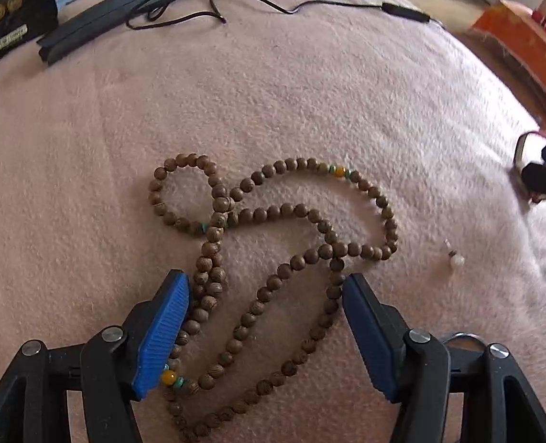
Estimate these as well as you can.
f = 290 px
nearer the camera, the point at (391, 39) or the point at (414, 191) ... the point at (414, 191)
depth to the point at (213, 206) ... 5.3 in
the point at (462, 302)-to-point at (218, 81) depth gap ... 1.6 in
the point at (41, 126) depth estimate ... 5.6 in
